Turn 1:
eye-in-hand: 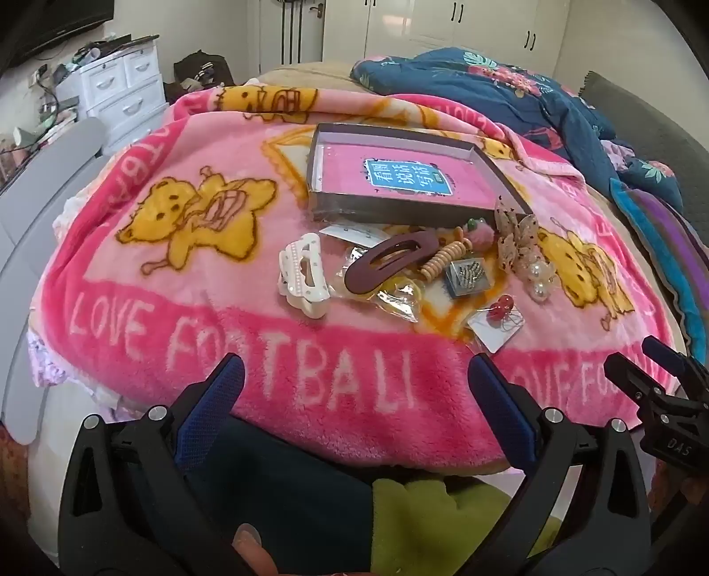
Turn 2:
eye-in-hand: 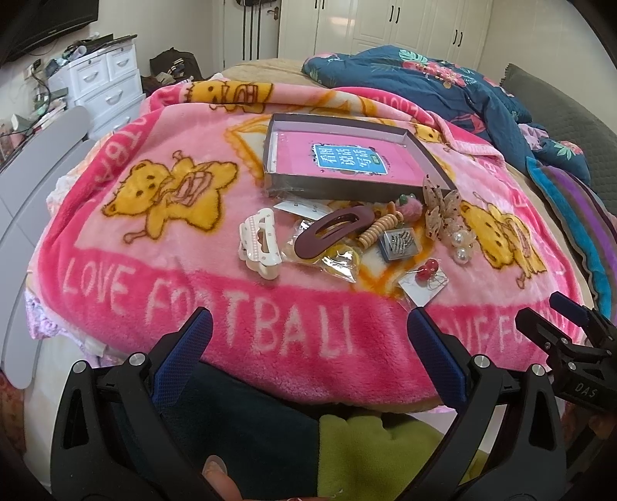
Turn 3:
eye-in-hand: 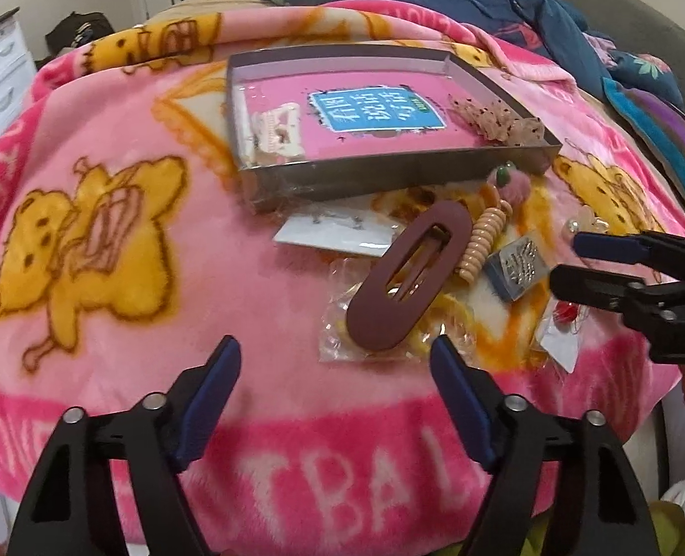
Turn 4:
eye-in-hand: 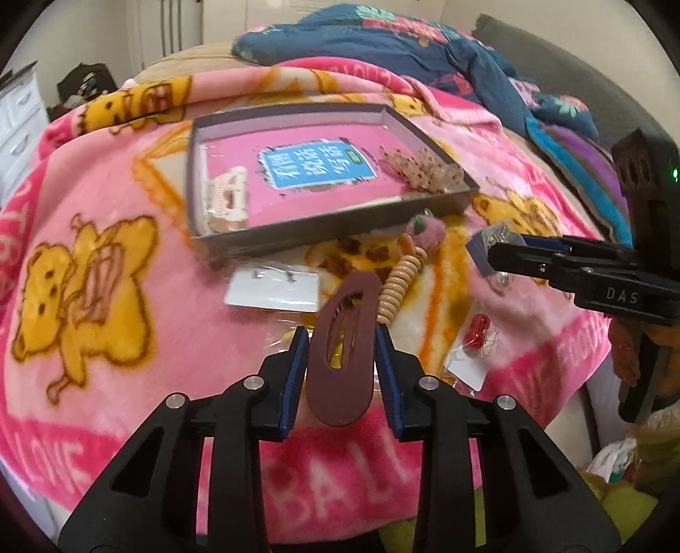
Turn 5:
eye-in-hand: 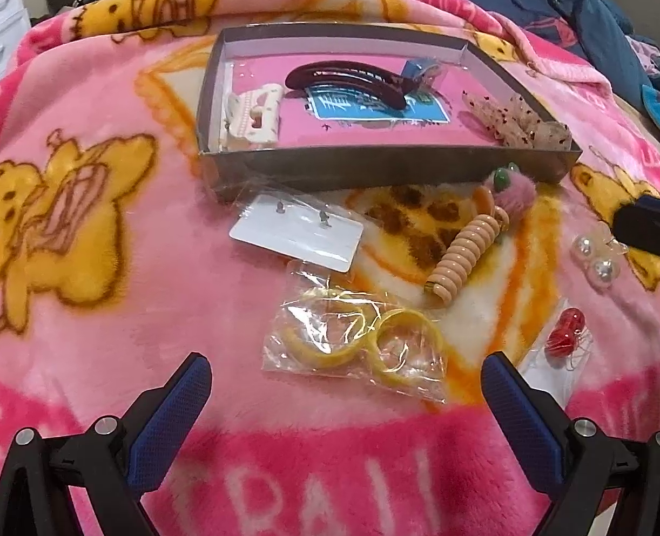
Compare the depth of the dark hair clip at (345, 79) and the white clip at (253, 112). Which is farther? The farther one is the dark hair clip.
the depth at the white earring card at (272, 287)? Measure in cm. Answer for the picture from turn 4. Roughly 18.0 cm from the viewpoint.
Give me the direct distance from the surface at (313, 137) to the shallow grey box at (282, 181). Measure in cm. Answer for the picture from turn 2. Looks like 20.4 cm.
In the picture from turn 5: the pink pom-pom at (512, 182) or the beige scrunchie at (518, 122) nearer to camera The pink pom-pom.
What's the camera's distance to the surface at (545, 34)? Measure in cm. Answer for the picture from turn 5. About 47.2 cm from the camera.
